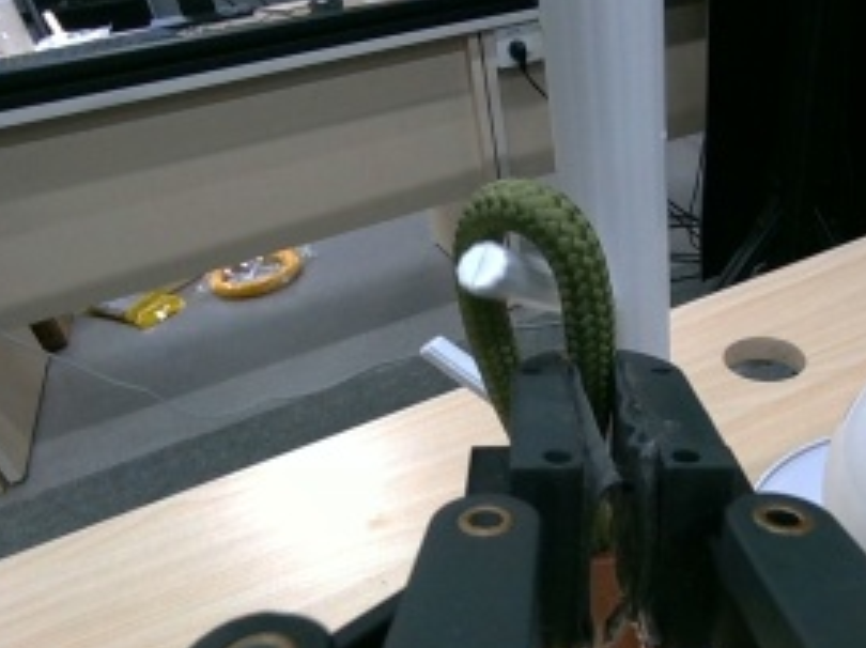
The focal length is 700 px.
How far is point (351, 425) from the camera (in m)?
1.486
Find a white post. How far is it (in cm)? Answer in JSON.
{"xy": [598, 8], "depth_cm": 10.8}
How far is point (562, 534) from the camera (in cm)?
7.9
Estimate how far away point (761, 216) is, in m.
1.403
